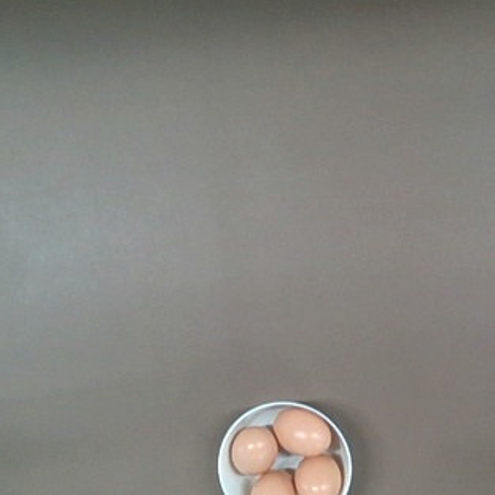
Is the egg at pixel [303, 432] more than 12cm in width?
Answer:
no
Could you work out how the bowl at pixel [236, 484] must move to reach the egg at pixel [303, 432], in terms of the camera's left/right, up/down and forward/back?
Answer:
right: 6.1cm, up: 5.1cm, back: 2.0cm
